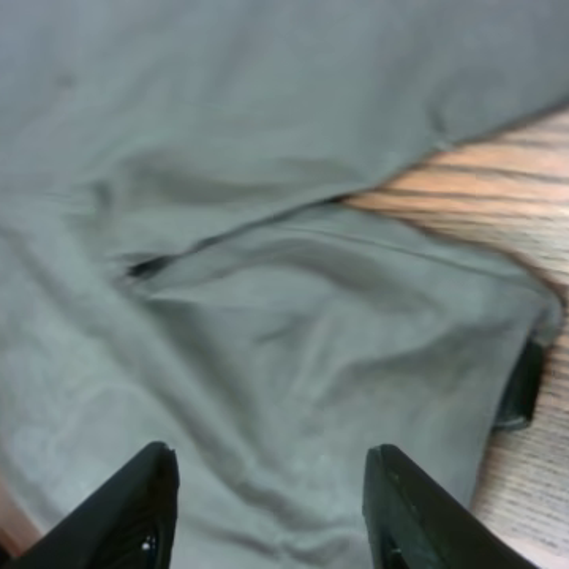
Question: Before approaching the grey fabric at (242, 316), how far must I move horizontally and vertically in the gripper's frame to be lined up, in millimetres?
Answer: left 14 millimetres / down 48 millimetres

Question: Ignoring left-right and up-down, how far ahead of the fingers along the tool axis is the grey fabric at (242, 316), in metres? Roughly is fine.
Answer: 0.15 metres

